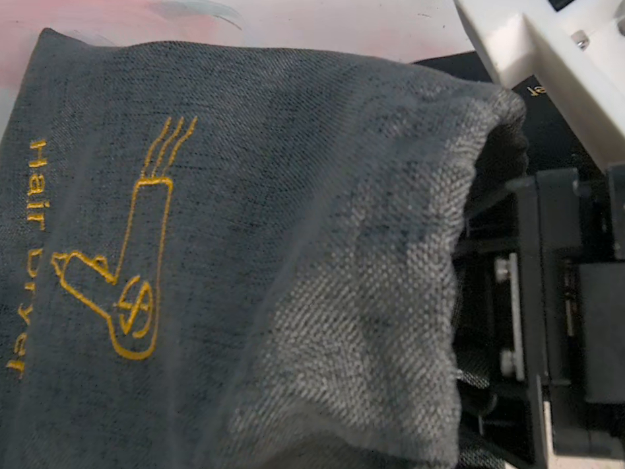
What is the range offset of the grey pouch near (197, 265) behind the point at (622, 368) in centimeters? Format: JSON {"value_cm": 8.5}
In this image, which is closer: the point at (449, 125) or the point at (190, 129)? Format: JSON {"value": "point at (449, 125)"}
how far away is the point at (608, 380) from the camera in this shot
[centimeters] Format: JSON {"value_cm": 7.8}
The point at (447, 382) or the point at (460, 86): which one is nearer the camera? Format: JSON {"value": "point at (447, 382)"}
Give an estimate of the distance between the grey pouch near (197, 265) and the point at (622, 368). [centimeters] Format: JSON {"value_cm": 13.0}
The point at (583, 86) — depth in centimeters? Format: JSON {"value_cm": 10.7}
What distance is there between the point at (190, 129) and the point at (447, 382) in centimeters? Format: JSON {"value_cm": 13.9}
